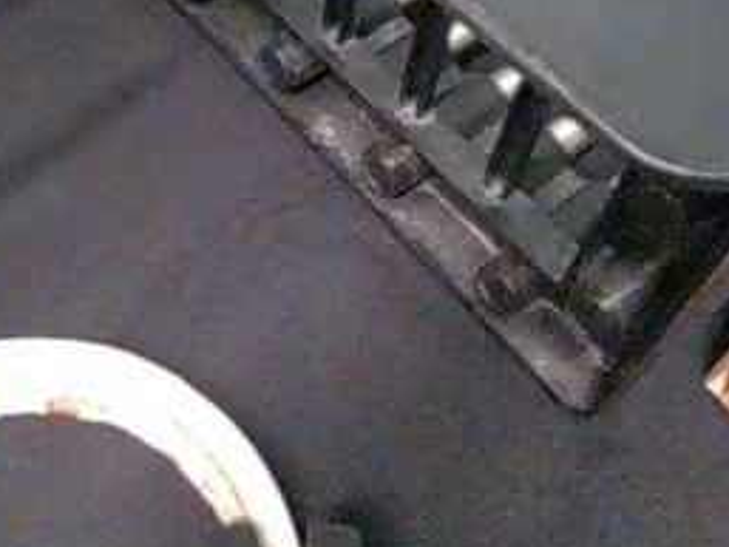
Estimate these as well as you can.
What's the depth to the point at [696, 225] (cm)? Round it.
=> 15 cm.
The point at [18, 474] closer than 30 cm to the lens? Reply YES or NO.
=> YES.
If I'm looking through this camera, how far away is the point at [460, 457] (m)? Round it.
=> 0.20 m.
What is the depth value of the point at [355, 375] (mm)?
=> 207 mm.
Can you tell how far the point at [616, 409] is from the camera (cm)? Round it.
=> 21 cm.
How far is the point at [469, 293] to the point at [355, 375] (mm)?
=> 27 mm.
